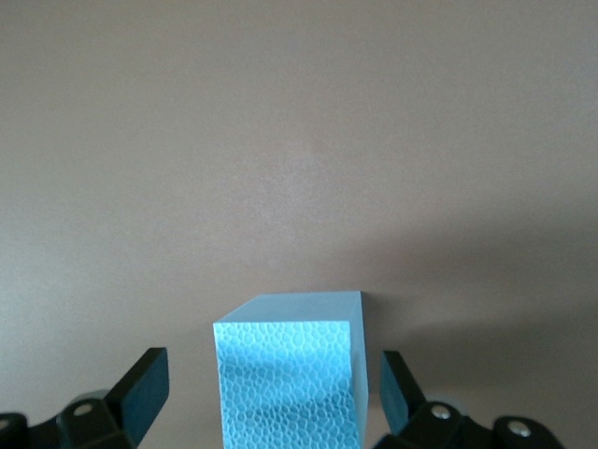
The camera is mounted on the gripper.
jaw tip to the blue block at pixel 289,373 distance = 0.016 metres
